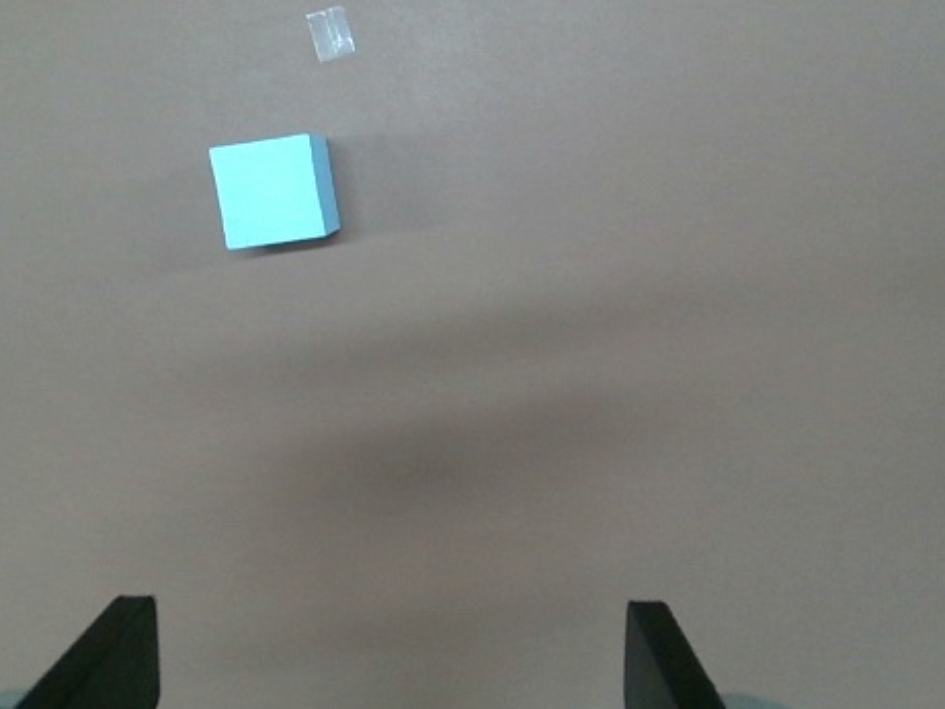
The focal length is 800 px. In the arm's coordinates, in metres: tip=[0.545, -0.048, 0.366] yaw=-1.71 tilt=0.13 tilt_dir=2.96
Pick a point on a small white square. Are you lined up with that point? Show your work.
Small white square: pixel (331, 35)
Spot straight below the gripper: (432, 290)
Offset right in the picture ≈ -0.059 m
Offset up in the picture ≈ 0.161 m
Picture right, in the arm's axes = (cos(yaw), sin(yaw)) = (cos(-1.71), sin(-1.71)) = (-0.139, -0.990)
Picture up, in the arm's axes = (-sin(yaw), cos(yaw)) = (0.990, -0.139)
Move = offset right × picture right + offset up × picture up = -0.059 × (-0.139, -0.990) + 0.161 × (0.990, -0.139) = (0.168, 0.036) m
Target = tip + move = (0.545, -0.048) + (0.168, 0.036) = (0.713, -0.012) m
Length of the move = √(0.168² + 0.036²) = 0.172 m
Lined up (within 0.02 m)? 0.172 ≥ 0.02, so no
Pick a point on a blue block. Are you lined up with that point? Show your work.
Blue block: pixel (271, 183)
Spot straight below the gripper: (432, 290)
Offset right in the picture ≈ -0.090 m
Offset up in the picture ≈ 0.075 m
Picture right, in the arm's axes = (cos(yaw), sin(yaw)) = (cos(-1.71), sin(-1.71)) = (-0.139, -0.990)
Picture up, in the arm's axes = (-sin(yaw), cos(yaw)) = (0.990, -0.139)
Move = offset right × picture right + offset up × picture up = -0.090 × (-0.139, -0.990) + 0.075 × (0.990, -0.139) = (0.087, 0.079) m
Target = tip + move = (0.545, -0.048) + (0.087, 0.079) = (0.632, 0.031) m
Length of the move = √(0.087² + 0.079²) = 0.118 m
Lined up (within 0.02 m)? 0.118 ≥ 0.02, so no
